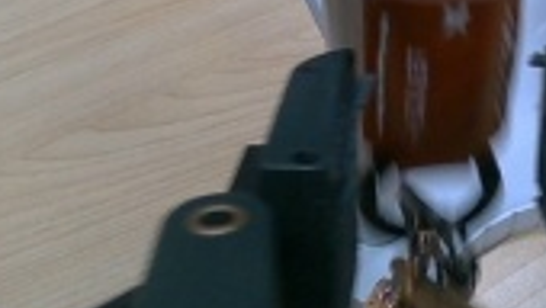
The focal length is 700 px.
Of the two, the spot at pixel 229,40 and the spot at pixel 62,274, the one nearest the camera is the spot at pixel 62,274.
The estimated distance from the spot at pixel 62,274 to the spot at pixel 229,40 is 10.5 cm.
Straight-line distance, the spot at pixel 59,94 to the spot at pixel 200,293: 22.6 cm.
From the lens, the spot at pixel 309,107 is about 8.7 cm away.
